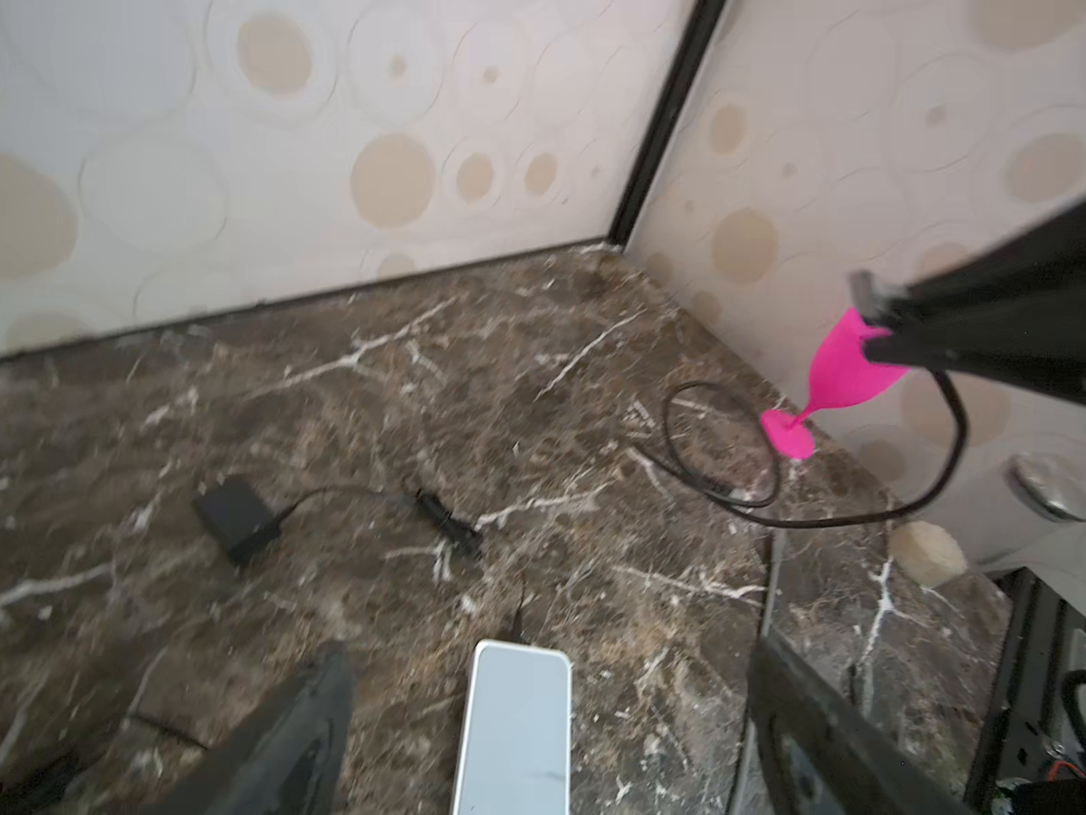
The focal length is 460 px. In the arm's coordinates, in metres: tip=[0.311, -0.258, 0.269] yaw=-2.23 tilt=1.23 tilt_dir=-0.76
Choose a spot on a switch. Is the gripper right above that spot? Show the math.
Switch: pixel (513, 727)
Going straight down, the gripper lands at: (420, 801)
Gap right in the image ≈ 0.051 m
Gap up in the image ≈ 0.035 m
Image right, in the arm's axes = (cos(yaw), sin(yaw)) = (cos(-2.23), sin(-2.23)) = (-0.612, -0.790)
Image up, in the arm's axes = (-sin(yaw), cos(yaw)) = (0.790, -0.612)
Move = gap right * image right + gap up * image up = 0.051 * (-0.612, -0.790) + 0.035 * (0.790, -0.612) = (-0.004, -0.062) m
Goal = tip + move = (0.311, -0.258) + (-0.004, -0.062) = (0.307, -0.320) m
Distance to move = sqrt((-0.004)^2 + (-0.062)^2) = 0.062 m
Lined up (within 0.02 m)? 0.062 >= 0.02, so no
